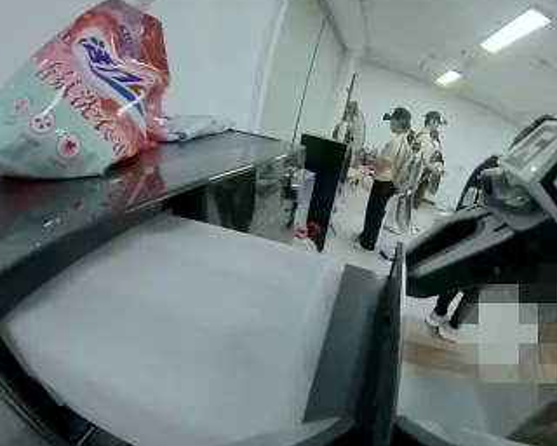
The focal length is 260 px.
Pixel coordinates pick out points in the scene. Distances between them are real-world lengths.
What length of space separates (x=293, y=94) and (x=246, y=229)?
3.281m

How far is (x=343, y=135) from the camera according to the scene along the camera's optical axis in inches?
98.55

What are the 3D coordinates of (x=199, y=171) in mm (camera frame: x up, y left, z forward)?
(54, 83, 294)

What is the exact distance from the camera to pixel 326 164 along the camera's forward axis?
230.2cm

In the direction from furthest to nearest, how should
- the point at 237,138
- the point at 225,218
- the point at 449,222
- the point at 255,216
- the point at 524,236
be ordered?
the point at 237,138 > the point at 255,216 > the point at 225,218 > the point at 449,222 > the point at 524,236

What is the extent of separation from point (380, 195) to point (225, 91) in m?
1.786

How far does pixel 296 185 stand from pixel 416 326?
57.66 inches

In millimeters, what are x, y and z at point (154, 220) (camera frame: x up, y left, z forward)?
(5, 109, 240)

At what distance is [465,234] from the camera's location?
0.688ft

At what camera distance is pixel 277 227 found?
49.4 cm

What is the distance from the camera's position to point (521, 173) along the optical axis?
14.1 centimetres

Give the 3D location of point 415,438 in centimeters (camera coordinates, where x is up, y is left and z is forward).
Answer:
(-6.8, -4.0, 5.7)

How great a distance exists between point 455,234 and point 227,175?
0.806 ft

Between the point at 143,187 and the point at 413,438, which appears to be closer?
the point at 413,438

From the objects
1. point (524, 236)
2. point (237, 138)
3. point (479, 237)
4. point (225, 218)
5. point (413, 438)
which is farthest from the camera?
point (237, 138)

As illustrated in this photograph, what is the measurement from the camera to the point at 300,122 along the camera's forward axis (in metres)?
3.808

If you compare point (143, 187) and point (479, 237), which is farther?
point (143, 187)

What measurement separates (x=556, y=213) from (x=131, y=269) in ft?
0.974

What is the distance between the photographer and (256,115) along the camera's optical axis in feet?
6.816

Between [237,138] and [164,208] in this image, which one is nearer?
[164,208]

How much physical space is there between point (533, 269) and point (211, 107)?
5.496 ft

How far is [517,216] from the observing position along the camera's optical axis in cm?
14.7

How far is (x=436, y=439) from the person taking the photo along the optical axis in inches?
2.11
